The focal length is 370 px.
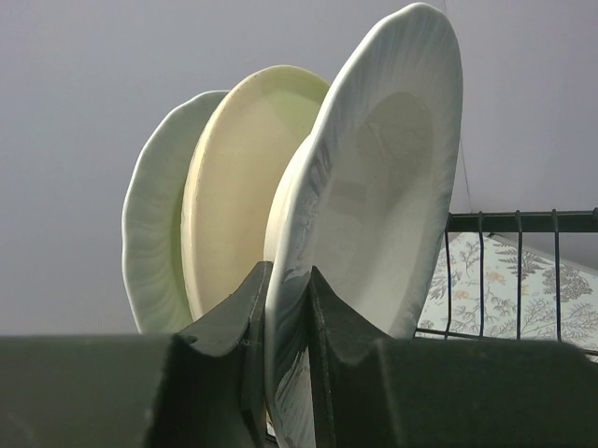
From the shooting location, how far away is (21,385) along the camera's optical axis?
31mm

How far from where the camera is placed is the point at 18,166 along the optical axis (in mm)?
331

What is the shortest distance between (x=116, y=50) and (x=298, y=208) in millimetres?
338

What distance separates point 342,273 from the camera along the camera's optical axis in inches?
8.38

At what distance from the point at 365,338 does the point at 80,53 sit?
38.2 cm

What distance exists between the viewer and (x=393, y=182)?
0.220m

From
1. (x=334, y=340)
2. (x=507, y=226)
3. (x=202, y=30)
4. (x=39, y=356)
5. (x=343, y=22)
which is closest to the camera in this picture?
(x=39, y=356)

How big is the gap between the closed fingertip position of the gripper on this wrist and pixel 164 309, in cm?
8.0

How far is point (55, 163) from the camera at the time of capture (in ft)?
1.130

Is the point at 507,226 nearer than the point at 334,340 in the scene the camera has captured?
No

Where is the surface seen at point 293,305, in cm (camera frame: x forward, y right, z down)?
(11.4, 0.1, 2.4)

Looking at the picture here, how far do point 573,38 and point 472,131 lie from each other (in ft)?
0.620

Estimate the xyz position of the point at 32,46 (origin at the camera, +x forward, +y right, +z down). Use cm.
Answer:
(31.9, -22.9, -16.0)

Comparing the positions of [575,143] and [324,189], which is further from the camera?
[575,143]

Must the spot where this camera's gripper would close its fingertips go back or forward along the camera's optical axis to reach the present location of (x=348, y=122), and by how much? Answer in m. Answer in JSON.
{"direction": "back", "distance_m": 0.027}

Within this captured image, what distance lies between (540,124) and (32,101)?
587 millimetres

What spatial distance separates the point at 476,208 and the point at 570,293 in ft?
0.746

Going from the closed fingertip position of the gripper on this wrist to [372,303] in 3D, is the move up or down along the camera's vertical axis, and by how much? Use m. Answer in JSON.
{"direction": "down", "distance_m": 0.031}

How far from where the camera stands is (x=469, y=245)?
1.985 ft

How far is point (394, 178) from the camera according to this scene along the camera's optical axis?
0.219m

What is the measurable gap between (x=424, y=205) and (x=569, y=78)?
1.137 feet

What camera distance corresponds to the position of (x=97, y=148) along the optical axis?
1.174ft

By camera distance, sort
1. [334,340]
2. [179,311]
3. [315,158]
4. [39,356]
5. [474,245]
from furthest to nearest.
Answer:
[474,245], [179,311], [315,158], [334,340], [39,356]

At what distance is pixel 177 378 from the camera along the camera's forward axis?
0.123ft

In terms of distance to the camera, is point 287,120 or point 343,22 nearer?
point 287,120

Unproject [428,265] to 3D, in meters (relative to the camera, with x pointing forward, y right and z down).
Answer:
(0.250, 0.094, 0.026)

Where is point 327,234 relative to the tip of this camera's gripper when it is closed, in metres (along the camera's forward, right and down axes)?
(0.038, 0.020, -0.014)
